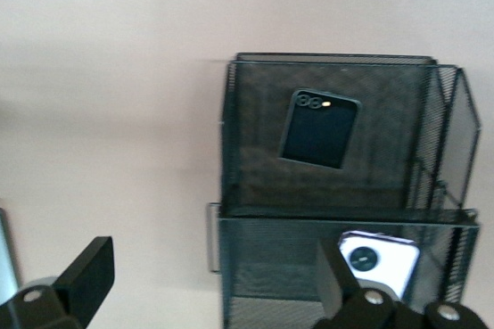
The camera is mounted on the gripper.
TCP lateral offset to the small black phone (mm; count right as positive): 99
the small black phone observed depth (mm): 369
